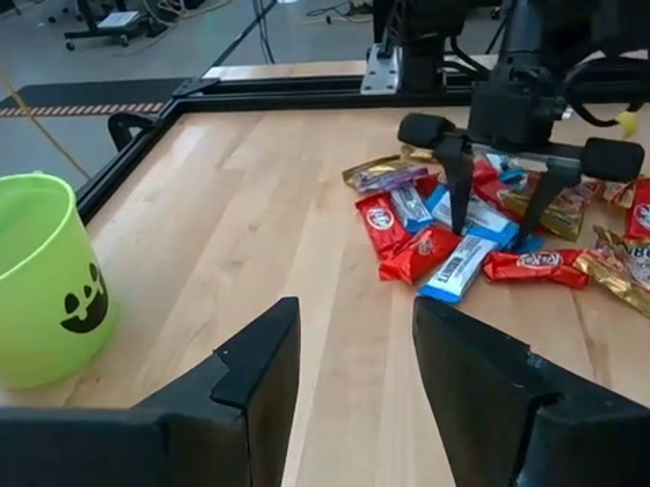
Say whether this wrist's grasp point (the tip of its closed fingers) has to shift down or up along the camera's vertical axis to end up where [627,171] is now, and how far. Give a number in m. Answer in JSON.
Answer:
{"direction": "up", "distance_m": 0.072}

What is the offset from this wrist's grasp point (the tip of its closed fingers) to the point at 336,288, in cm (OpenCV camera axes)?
(0.2, 1.9, 27.0)

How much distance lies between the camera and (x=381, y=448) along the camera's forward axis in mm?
276

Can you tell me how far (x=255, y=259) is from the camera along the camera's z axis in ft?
1.38

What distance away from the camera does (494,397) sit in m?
0.07

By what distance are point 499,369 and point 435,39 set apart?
1.912 feet

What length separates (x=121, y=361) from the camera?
347 mm

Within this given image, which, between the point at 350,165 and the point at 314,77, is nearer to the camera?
the point at 350,165

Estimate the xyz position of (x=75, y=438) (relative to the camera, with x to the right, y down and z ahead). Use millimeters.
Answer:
(-20, 16, 35)

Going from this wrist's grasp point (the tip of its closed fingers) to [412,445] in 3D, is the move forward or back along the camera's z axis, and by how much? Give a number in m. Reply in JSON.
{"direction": "forward", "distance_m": 0.165}

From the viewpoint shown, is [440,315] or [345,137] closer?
[440,315]

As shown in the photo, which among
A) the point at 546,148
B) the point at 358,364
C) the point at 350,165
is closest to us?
the point at 358,364

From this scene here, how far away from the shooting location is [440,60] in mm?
583

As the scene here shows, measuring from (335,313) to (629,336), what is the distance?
21.5cm

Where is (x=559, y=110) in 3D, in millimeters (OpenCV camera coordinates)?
(167, -95, 314)

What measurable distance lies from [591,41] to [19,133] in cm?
331.1

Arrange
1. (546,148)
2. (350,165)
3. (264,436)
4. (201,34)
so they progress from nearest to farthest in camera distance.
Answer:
(264,436) → (546,148) → (350,165) → (201,34)

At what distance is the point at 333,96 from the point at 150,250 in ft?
1.11

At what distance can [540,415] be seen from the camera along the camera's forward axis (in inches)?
2.23

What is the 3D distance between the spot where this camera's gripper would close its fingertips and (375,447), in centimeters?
20.1

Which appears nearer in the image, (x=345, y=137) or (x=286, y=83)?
(x=345, y=137)

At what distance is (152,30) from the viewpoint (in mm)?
4017

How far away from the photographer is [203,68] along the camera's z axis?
322.7 cm

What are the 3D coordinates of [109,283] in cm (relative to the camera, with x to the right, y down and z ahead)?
(-20.8, 3.8, 41.7)

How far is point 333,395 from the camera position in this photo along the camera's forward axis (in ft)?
1.00

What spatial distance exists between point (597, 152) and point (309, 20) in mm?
3911

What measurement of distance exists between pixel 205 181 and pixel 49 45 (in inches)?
187.71
